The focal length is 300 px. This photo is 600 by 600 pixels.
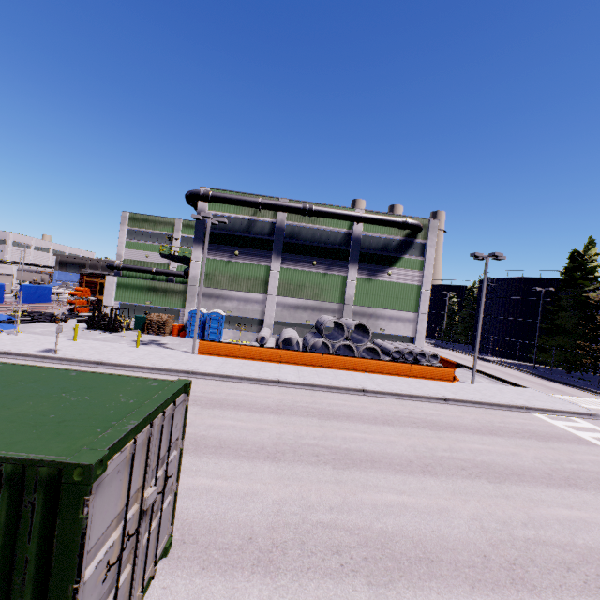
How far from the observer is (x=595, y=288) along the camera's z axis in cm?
3541

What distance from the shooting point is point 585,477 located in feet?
34.6

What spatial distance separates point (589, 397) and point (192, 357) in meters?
31.6

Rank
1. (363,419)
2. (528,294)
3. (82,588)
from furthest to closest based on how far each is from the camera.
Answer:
(528,294) > (363,419) > (82,588)

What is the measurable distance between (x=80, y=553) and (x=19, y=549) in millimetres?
448

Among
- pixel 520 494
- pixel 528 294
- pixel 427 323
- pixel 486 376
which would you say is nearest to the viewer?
pixel 520 494

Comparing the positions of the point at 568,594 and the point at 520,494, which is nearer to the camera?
the point at 568,594

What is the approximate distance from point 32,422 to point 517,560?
9.15m

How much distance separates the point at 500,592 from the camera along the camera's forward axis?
5.60 meters

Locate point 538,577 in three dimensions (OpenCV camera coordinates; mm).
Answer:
(4803, 5596, 6039)

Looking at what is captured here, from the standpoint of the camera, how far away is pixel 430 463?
33.5 ft

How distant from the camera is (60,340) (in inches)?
812

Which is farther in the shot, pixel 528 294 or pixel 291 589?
pixel 528 294

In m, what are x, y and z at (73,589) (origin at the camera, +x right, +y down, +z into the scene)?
(-1.60, 2.05, 2.12)

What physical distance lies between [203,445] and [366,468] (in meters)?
5.18

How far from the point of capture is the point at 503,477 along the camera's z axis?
9.87 metres

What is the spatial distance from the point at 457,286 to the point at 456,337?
11.5 meters

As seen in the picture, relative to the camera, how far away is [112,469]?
8.13ft

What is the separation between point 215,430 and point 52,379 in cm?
785

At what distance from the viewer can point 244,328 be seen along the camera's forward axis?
3089cm

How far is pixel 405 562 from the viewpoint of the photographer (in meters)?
6.04

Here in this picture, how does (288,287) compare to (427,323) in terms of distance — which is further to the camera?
(427,323)

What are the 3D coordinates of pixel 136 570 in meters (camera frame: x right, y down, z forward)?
(-1.77, 2.92, 3.24)
